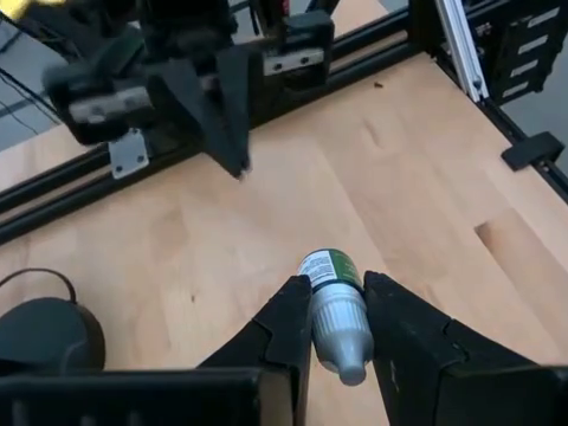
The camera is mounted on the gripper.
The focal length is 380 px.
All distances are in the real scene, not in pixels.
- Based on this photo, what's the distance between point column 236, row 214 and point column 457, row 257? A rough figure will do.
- 239 millimeters
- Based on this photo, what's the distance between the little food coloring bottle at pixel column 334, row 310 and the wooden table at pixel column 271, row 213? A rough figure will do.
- 341 millimeters
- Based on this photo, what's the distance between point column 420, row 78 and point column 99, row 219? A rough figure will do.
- 437 millimeters
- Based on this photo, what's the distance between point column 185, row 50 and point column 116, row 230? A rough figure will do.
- 314 millimeters
